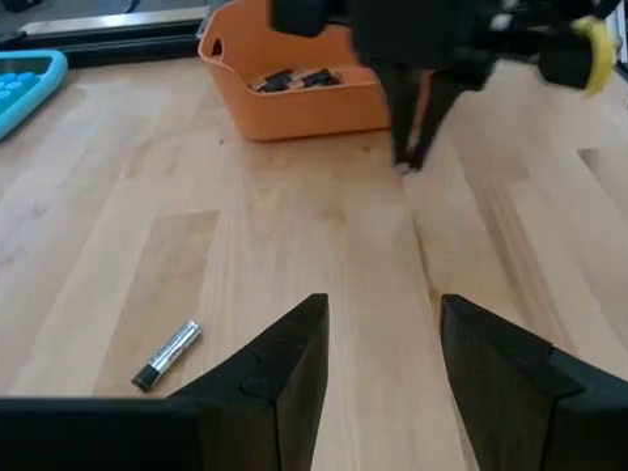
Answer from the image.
Q1. Give the depth of the surface at 62,263 relative to the camera.
A1. 31 cm

Q2. Not the pixel distance, the real one: how far is the surface at 178,202 from the surface at 62,263?
A2. 9 cm

Q3. Find the distance between the surface at 614,237 and the surface at 496,166.
A3. 10 cm

Q4. what depth is the surface at 361,204 at
A4. 31 cm

Q5. Would you say the surface at 178,202 sits under 60 cm away from the camera? (Y/N)
A5. Y

